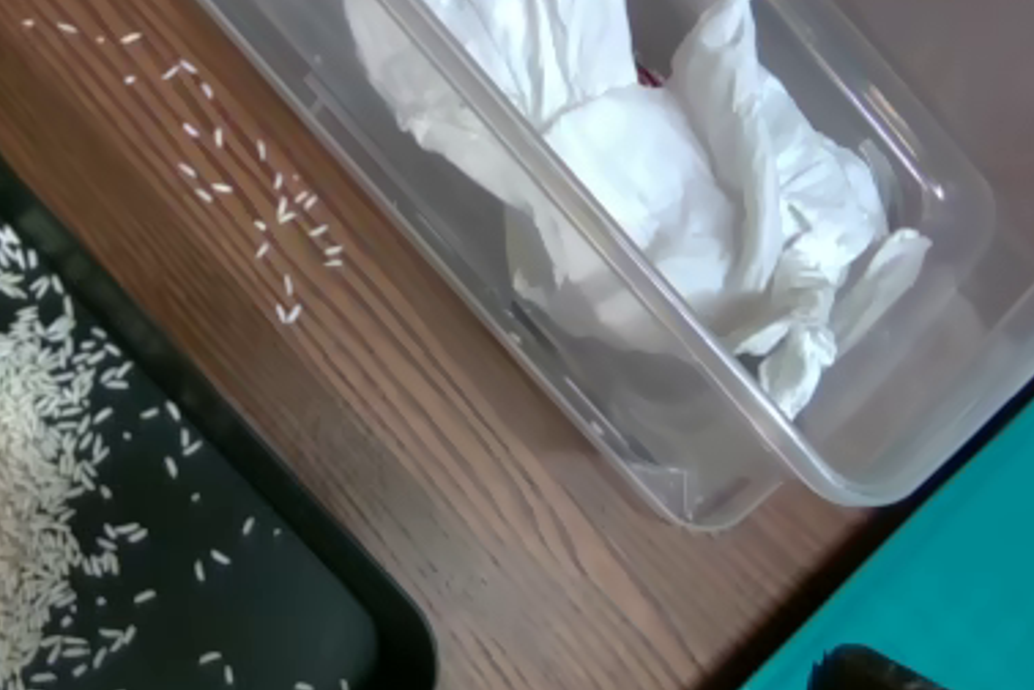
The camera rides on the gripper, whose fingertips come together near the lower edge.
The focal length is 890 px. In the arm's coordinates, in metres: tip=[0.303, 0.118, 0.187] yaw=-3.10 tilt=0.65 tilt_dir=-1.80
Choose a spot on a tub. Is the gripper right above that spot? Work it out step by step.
Tub: at (999, 256)
Spot straight below the gripper: (264, 573)
Gap right in the image ≈ 0.268 m
Gap up in the image ≈ 0.115 m
Image right, in the arm's axes = (cos(yaw), sin(yaw)) = (cos(-3.10), sin(-3.10)) = (-0.999, -0.042)
Image up, in the arm's axes = (-sin(yaw), cos(yaw)) = (0.042, -0.999)
Move = gap right × image right + gap up × image up = 0.268 × (-0.999, -0.042) + 0.115 × (0.042, -0.999) = (-0.263, -0.126) m
New position = tip + move = (0.303, 0.118) + (-0.263, -0.126) = (0.040, -0.008) m
Distance to move = √((-0.263)² + (-0.126)²) = 0.292 m
Lined up (within 0.02 m)? 0.292 ≥ 0.02, so no
